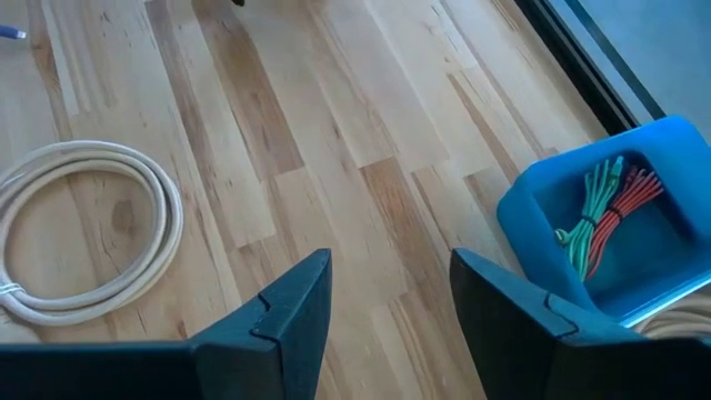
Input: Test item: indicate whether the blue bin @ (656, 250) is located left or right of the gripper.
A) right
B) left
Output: A
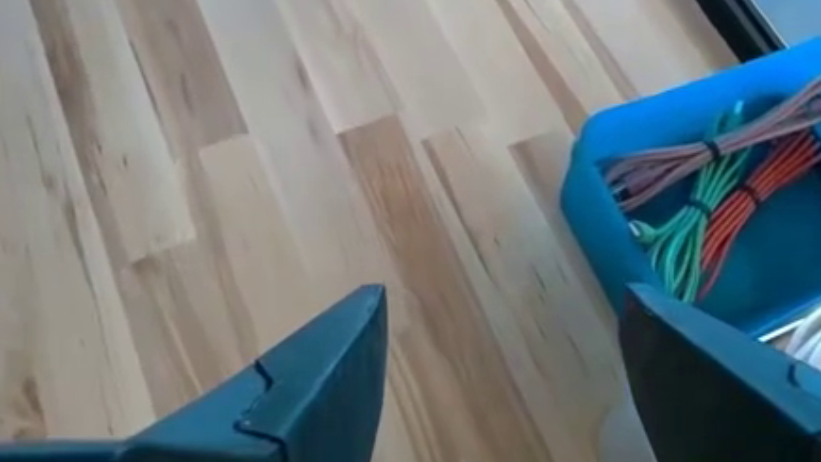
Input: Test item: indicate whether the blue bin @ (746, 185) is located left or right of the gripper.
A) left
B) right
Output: B
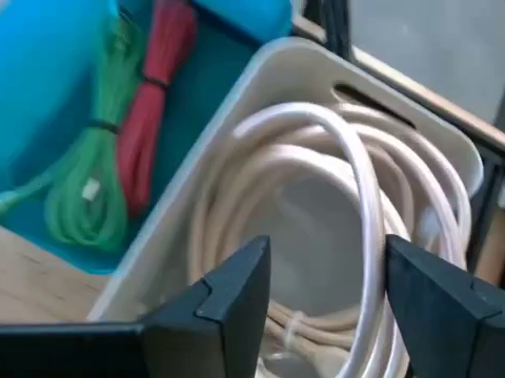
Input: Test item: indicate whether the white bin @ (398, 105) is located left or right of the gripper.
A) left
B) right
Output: B
